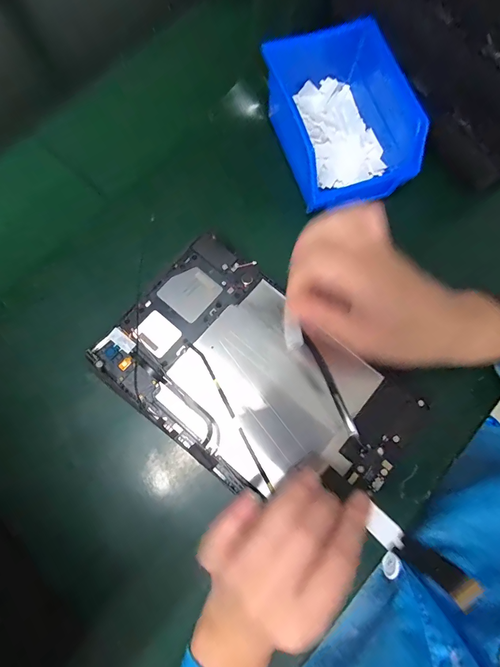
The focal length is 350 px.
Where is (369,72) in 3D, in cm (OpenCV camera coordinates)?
(11.2, -24.6, 33.3)

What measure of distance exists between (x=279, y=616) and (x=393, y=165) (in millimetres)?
365

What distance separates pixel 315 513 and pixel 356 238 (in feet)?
0.545

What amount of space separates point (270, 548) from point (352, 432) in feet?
0.375

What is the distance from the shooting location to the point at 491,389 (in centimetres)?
30.1

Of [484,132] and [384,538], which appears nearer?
[384,538]

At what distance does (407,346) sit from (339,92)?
298 millimetres

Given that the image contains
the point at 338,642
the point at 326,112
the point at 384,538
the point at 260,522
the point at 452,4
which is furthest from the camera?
the point at 326,112

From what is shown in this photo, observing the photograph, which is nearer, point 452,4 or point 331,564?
point 331,564

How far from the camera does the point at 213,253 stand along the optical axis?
30.5 centimetres

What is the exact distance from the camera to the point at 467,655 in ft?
0.628

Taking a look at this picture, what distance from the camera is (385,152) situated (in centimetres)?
34.6

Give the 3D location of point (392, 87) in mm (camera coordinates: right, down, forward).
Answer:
(126, -218, 313)

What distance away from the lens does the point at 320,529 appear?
0.183 meters

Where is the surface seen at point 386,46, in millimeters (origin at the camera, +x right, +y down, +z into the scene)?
(119, -250, 308)

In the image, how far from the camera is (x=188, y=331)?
0.290m

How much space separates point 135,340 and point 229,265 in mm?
100

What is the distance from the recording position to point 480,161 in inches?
12.66

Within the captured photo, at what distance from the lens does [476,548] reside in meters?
0.248

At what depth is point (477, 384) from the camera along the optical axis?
0.303 m

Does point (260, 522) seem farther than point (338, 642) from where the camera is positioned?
No

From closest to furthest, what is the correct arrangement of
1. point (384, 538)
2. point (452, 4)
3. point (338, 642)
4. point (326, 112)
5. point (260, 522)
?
1. point (260, 522)
2. point (384, 538)
3. point (452, 4)
4. point (338, 642)
5. point (326, 112)

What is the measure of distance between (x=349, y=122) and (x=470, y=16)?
117 millimetres
